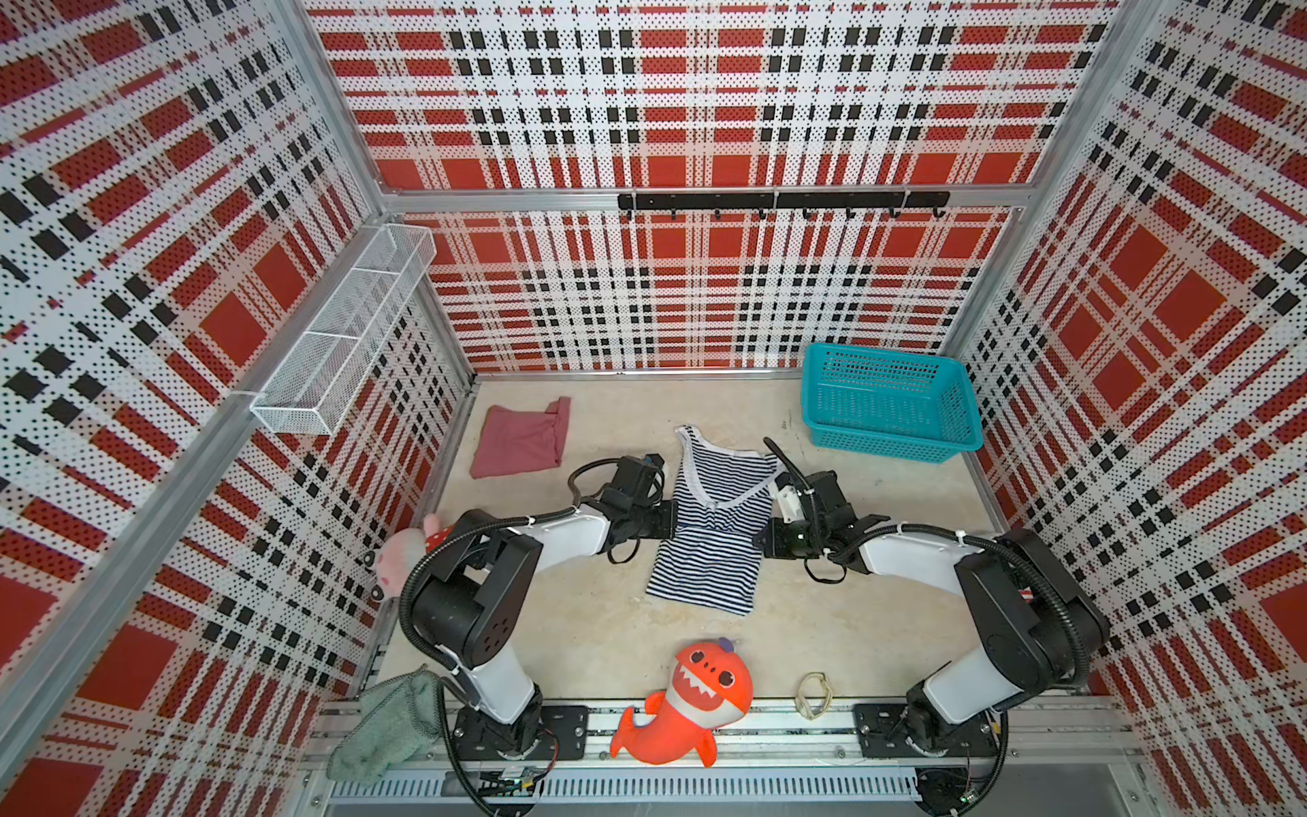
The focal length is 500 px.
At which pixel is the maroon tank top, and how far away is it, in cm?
(509, 440), 109.0 cm
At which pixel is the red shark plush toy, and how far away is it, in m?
(716, 673), 0.722 m
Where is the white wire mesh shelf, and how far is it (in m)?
(307, 393), 0.693 m
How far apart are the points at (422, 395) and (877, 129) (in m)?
1.03
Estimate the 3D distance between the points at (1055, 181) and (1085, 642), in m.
0.80
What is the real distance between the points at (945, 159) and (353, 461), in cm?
115.6
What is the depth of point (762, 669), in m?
0.81
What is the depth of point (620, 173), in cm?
89.8
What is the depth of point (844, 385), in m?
1.21
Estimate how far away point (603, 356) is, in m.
1.27
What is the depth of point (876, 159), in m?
0.88
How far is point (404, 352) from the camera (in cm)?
102.3
